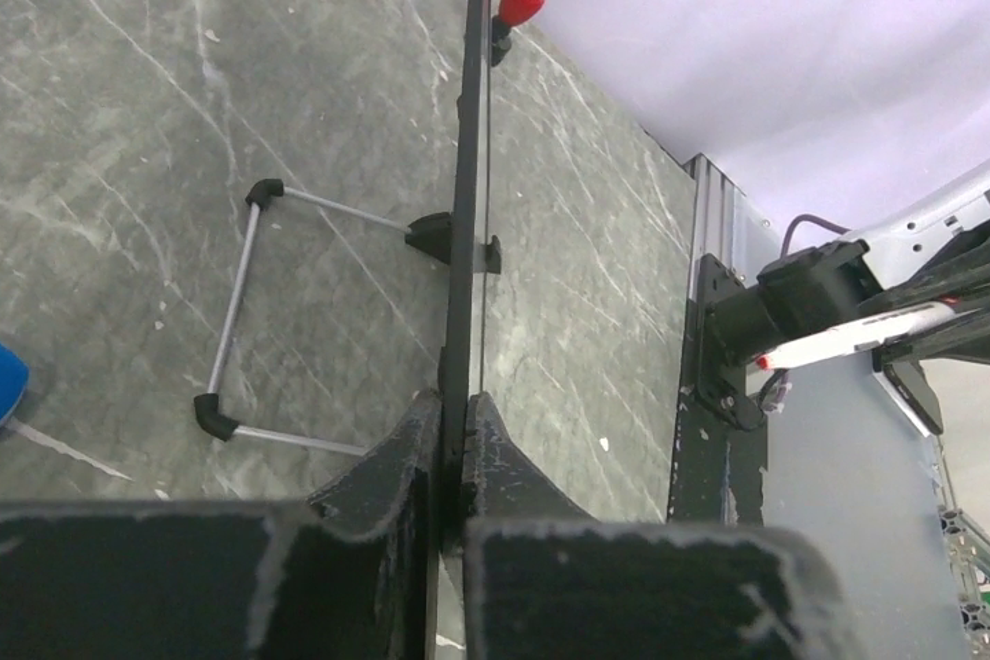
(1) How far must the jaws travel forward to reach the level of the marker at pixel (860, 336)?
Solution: 3.8 cm
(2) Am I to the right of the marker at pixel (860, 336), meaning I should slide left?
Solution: No
